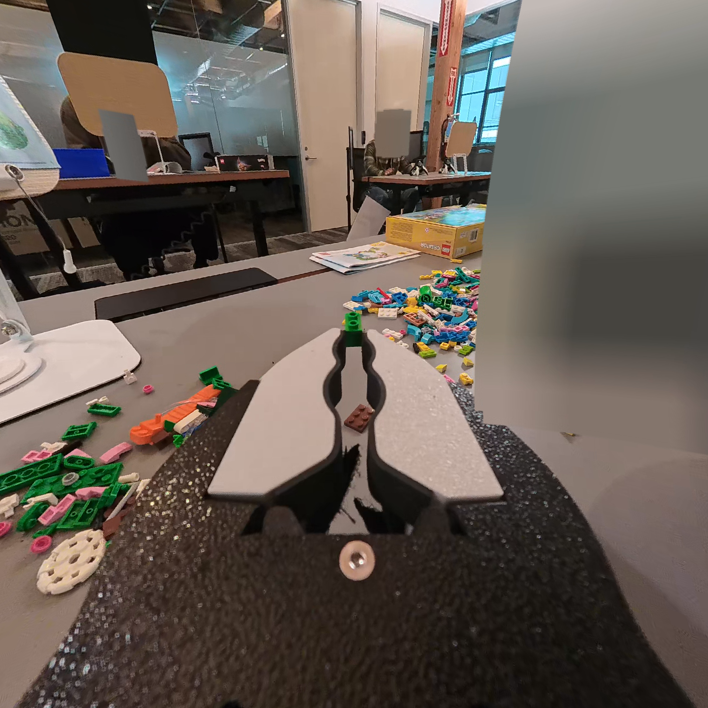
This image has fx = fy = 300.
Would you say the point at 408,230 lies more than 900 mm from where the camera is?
No
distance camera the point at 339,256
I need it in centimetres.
60.5 cm
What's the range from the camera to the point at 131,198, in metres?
1.301 m
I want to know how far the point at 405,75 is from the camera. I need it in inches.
163.3 in
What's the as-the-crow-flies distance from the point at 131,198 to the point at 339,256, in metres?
1.269 m
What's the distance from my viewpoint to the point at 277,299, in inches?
17.3 in
